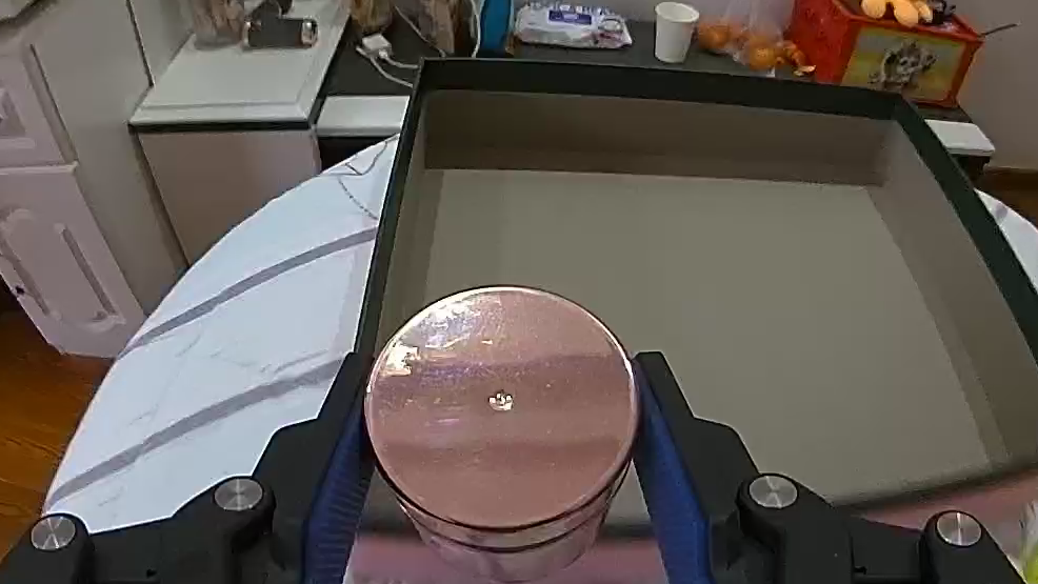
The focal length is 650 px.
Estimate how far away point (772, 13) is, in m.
1.084
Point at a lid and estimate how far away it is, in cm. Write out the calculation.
Location: (499, 400)
Edges: (370, 442), (632, 373)
Apparent size = √((632 - 370)² + (442 - 373)²) = 271 px
Physical size ≈ 4.5 cm
Depth = focal length · physical size / apparent size = 650 · 4.5 / 271 = 10.8 cm
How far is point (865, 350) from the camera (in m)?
0.256
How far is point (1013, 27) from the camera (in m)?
1.125
